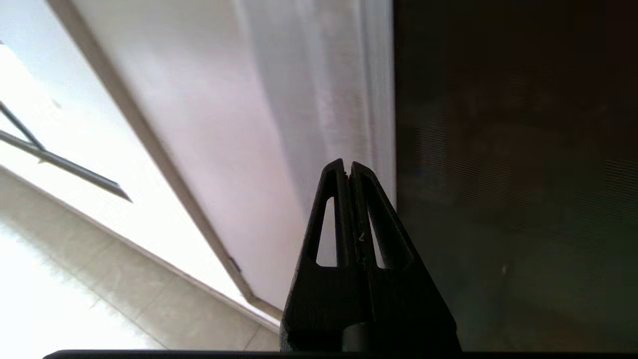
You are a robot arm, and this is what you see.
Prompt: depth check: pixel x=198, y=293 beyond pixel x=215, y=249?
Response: Yep.

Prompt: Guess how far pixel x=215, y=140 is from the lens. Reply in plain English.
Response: It's 67.8 cm away.

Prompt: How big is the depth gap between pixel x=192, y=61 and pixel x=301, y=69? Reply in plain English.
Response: Close to 11.7 cm.

